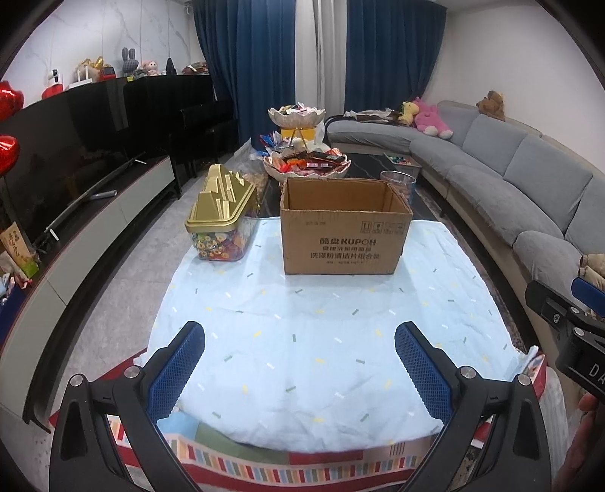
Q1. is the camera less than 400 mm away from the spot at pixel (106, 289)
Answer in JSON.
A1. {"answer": false}

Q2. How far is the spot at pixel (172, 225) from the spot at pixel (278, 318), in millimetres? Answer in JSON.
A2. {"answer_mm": 1361}

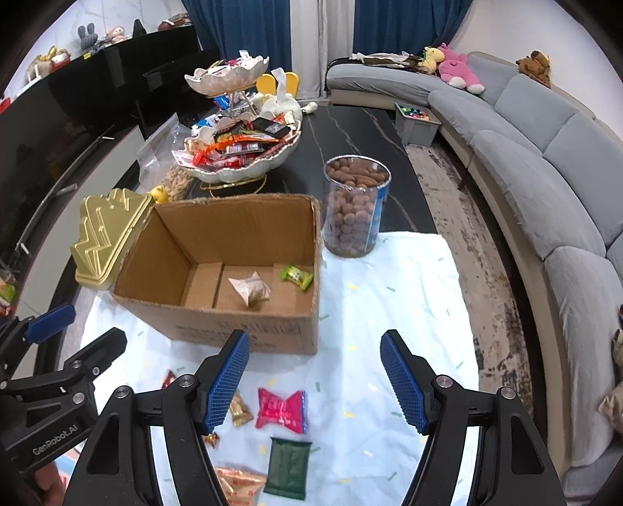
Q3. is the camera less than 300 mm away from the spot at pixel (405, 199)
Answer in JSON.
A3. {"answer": false}

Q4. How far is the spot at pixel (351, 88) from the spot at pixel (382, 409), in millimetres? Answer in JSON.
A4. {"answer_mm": 1838}

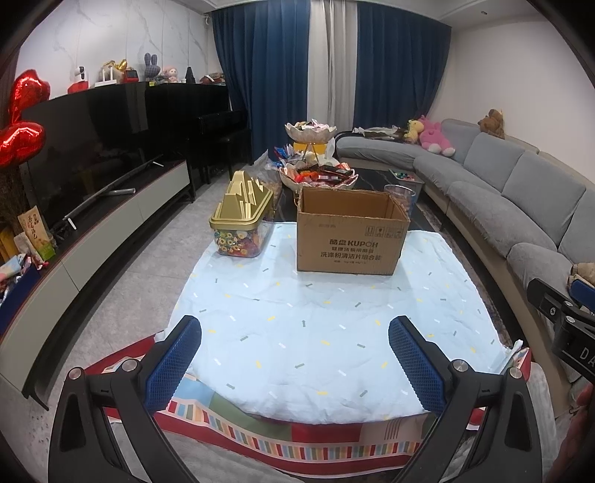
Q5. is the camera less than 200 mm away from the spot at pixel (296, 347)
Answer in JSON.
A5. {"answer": false}

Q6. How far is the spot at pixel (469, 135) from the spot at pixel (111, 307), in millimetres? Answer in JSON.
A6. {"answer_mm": 3309}

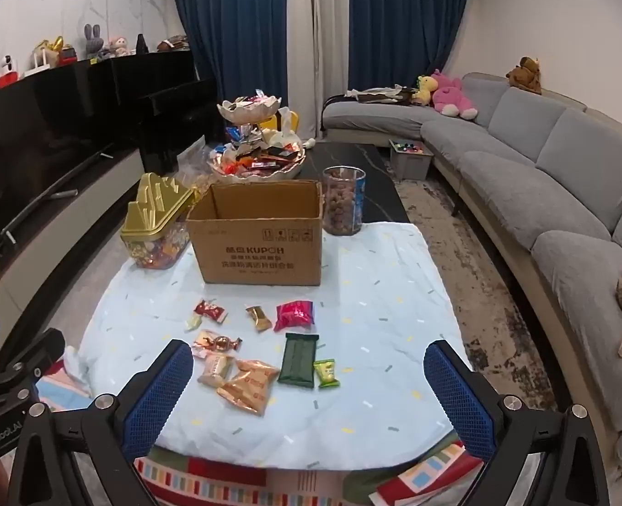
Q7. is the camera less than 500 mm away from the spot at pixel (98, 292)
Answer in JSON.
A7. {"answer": false}

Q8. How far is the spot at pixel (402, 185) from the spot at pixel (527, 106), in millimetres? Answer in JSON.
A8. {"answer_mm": 1149}

